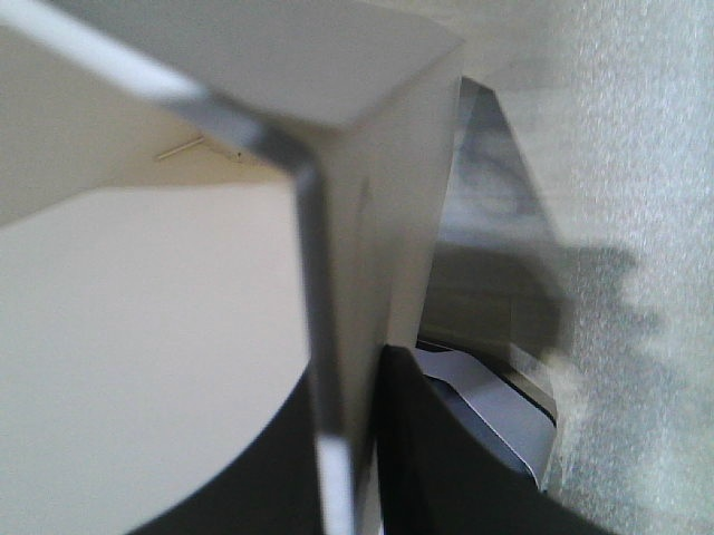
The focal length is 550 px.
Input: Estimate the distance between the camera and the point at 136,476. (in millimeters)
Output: around 227 millimetres
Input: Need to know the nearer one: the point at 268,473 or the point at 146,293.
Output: the point at 268,473
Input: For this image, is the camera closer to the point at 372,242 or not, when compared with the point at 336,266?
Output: no
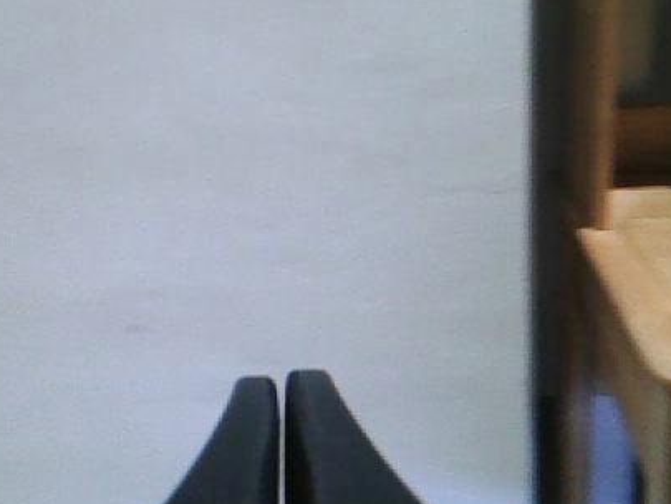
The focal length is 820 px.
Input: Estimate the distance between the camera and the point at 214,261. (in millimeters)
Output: around 922 millimetres
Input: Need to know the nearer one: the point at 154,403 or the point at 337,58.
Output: the point at 337,58
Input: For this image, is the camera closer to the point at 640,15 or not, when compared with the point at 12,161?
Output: no
